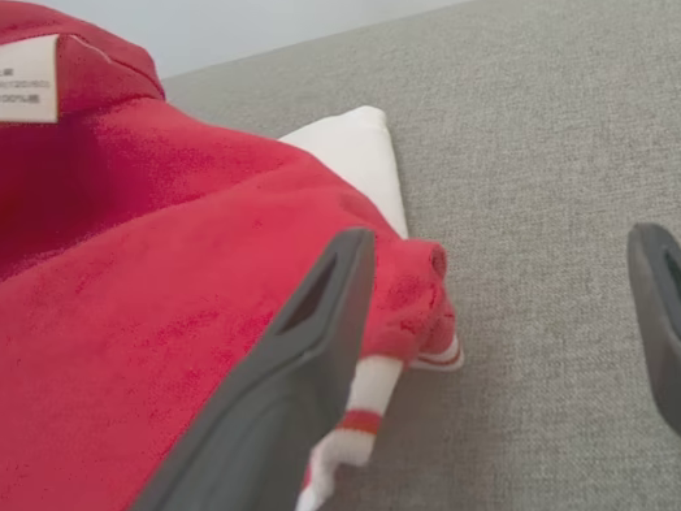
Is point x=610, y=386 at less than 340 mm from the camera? yes
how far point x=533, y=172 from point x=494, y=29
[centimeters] 13.6
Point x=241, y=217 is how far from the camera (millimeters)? 175
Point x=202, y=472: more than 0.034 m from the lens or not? yes
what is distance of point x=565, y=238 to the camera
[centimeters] 17.8
